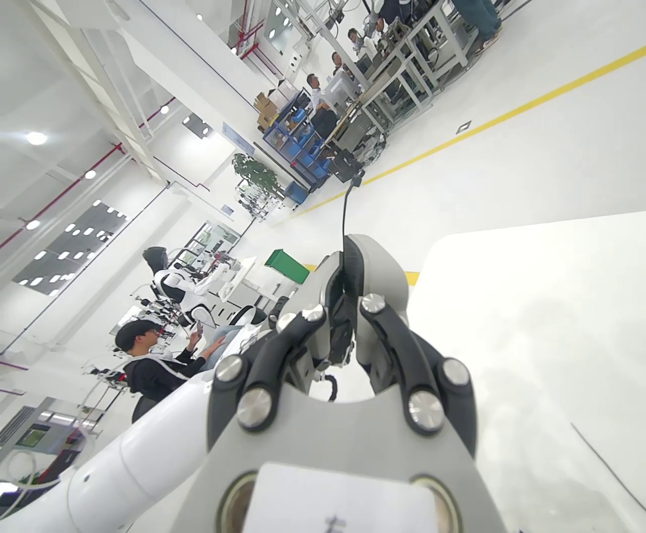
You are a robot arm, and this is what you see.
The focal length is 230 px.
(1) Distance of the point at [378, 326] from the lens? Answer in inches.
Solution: About 3.3in.
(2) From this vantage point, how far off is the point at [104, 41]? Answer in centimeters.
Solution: About 388.9cm.
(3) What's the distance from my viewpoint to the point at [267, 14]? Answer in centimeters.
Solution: About 550.6cm.
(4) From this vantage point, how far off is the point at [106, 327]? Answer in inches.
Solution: About 186.1in.
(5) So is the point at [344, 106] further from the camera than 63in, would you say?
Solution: Yes.
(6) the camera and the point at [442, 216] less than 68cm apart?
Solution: No.
